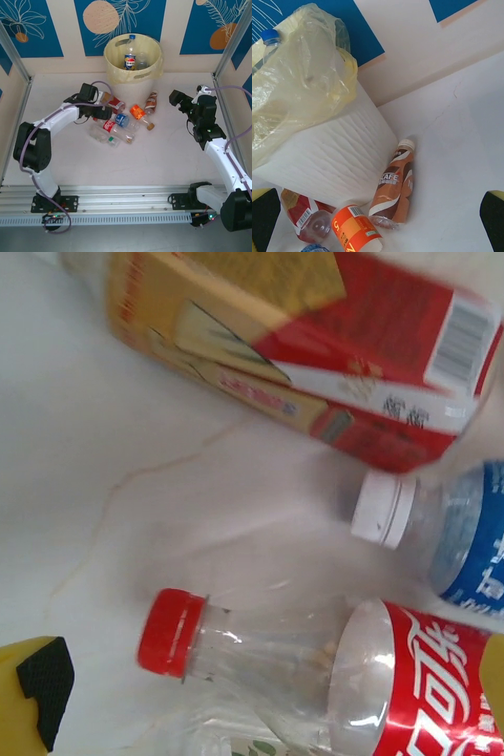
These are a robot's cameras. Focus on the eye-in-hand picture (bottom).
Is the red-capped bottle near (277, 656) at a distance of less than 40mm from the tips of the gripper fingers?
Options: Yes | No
No
